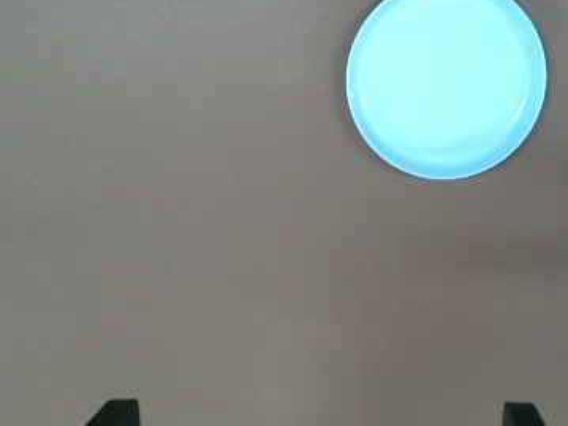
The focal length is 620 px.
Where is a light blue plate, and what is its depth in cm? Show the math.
Pixel: (446, 67)
Endpoints: (347, 77), (545, 77)
Size in pixels = 545 − 347 = 198 px
Real size ≈ 18.3 cm
Depth = focal length × real size / size in pixels = 620 × 18.3 / 198 = 57.3 cm
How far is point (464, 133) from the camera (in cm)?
58.9
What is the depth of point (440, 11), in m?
0.56
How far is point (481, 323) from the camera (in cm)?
63.8
